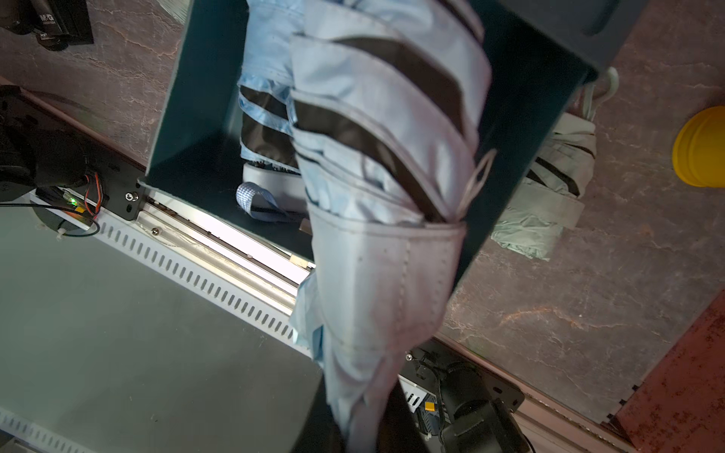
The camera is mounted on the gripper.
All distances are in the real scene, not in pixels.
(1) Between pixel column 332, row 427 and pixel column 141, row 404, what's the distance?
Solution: approximately 537 millimetres
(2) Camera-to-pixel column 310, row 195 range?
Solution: approximately 67 millimetres
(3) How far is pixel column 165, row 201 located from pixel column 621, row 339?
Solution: approximately 684 millimetres
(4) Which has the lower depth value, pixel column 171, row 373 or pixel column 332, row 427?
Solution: pixel column 332, row 427
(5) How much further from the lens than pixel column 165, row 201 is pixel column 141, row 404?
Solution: approximately 59 millimetres
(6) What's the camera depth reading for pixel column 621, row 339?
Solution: approximately 377 millimetres
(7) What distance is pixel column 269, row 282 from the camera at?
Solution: approximately 368 millimetres
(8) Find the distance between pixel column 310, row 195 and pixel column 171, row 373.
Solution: approximately 488 millimetres
